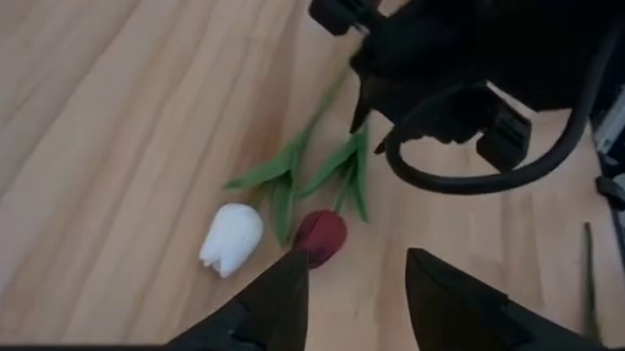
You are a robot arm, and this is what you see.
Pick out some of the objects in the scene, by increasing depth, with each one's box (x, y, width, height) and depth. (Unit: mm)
white tulip: [199, 203, 64, 75]; 259 mm
red tulip: [292, 210, 55, 59]; 272 mm
green flower stem: [581, 223, 21, 119]; 408 mm

